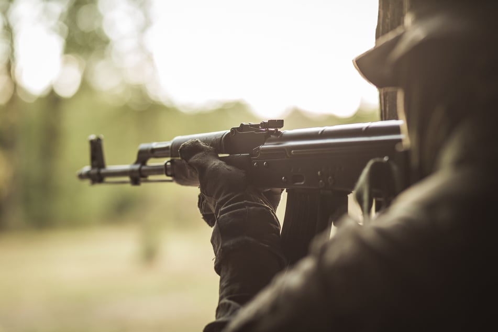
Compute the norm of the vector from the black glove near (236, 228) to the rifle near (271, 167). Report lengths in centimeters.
The black glove near (236, 228) and the rifle near (271, 167) are 21.1cm apart.

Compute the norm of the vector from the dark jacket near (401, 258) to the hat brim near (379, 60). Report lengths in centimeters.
The dark jacket near (401, 258) and the hat brim near (379, 60) are 29.9cm apart.

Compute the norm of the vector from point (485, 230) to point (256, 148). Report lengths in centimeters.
Point (485, 230) and point (256, 148) are 64.0cm apart.

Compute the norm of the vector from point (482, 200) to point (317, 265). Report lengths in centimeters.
Point (482, 200) and point (317, 265) are 21.5cm apart.

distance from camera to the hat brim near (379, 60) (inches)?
Relative to the camera, the hat brim near (379, 60) sits at a depth of 36.0in.

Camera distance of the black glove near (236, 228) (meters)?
The camera is separated from the black glove near (236, 228) by 1.128m.

